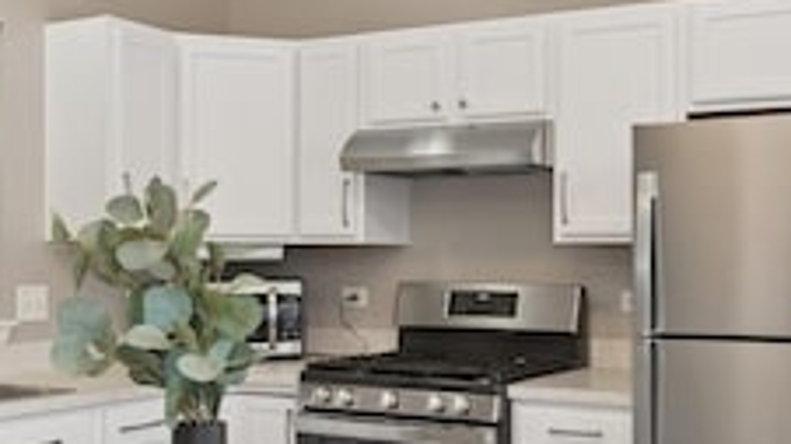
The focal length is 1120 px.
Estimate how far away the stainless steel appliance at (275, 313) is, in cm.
437.5
